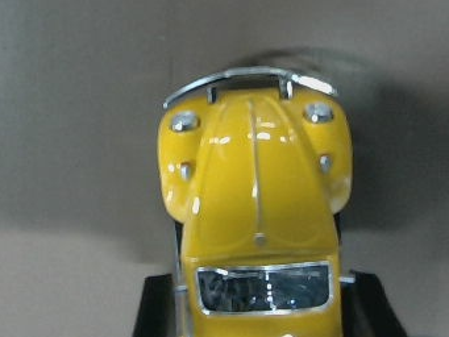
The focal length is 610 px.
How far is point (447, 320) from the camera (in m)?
0.187
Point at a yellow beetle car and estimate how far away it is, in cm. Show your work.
Pixel: (254, 155)
Edge pixels: (178, 238), (337, 238)
Size in pixels = 337 − 178 = 159 px
Actual size ≈ 3.6 cm
Depth = focal length × actual size / size in pixels = 610 × 3.6 / 159 = 13.8 cm
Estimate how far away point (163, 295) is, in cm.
13.3
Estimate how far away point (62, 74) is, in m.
0.171
